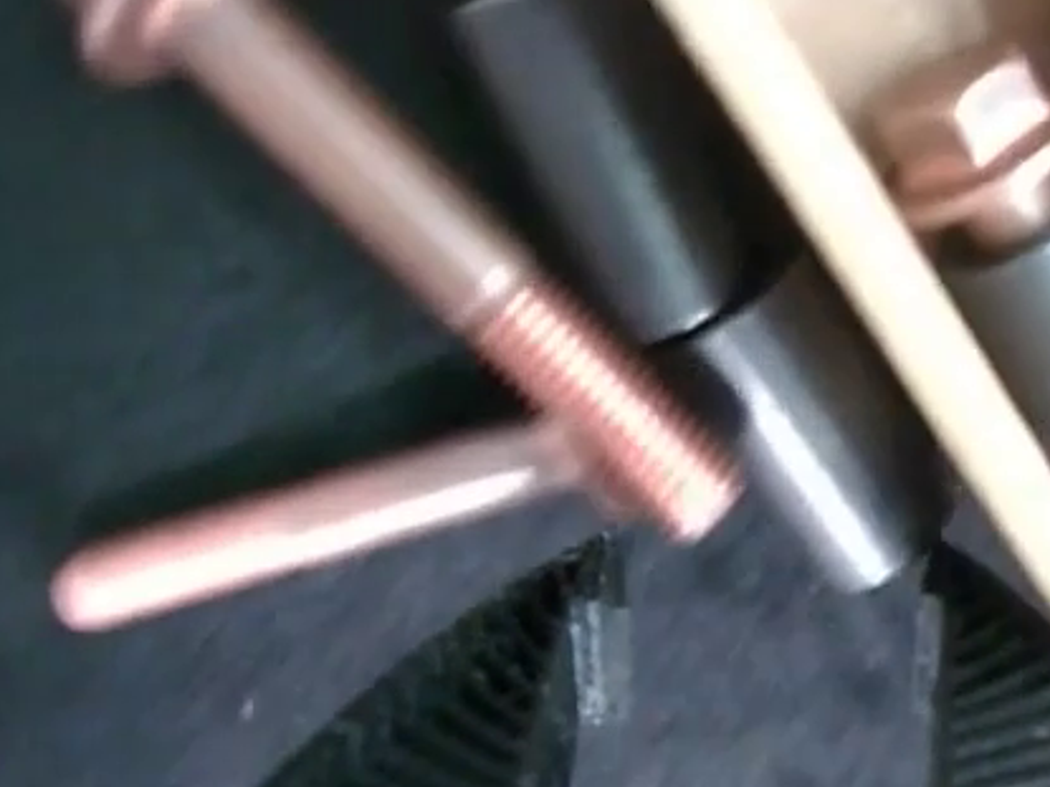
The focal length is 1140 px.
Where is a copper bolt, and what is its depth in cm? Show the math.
Position in the image: (178, 563)
Edge pixels: (304, 484), (328, 564)
Size in pixels = sqrt((328 - 304)**2 + (564 - 484)**2) = 84 px
Actual size ~ 1.0 cm
Distance = focal length * actual size / size in pixels = 1140 * 1.0 / 84 = 13.6 cm
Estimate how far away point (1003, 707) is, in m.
0.102
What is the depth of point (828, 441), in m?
0.129
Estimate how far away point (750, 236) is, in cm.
12.5
